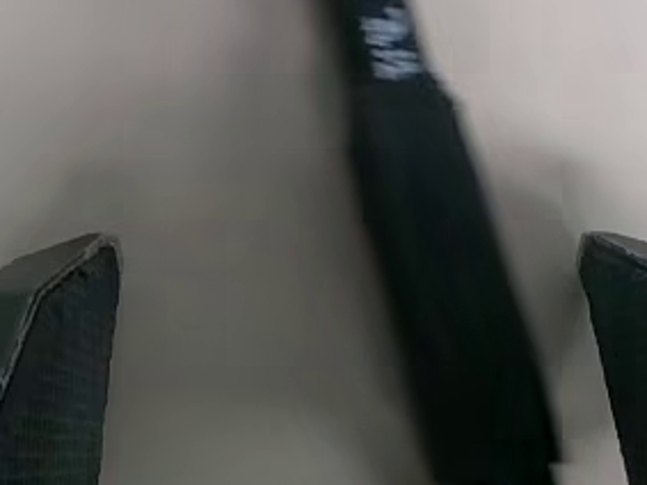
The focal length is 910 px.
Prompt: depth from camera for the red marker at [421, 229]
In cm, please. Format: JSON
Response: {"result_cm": 9.5}

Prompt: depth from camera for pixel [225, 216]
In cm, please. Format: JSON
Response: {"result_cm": 10.0}

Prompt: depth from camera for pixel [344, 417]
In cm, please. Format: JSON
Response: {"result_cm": 9.7}

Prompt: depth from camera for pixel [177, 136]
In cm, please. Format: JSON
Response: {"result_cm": 10.1}

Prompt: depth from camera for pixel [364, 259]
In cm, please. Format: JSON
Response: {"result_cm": 10.1}

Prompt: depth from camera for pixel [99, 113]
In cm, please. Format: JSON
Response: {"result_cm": 10.1}

